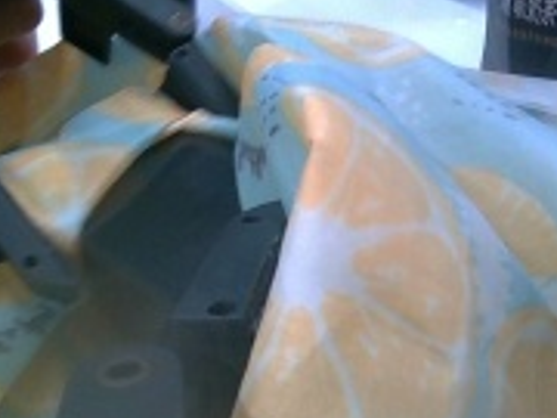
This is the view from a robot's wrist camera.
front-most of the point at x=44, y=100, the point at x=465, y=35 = The point at x=44, y=100.
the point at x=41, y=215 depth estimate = 17.1 cm.
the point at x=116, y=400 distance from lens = 6.3 cm.
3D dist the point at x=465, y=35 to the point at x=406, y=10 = 4.3 cm.
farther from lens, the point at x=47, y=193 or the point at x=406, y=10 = The point at x=406, y=10.
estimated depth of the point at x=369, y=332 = 7.7 cm.
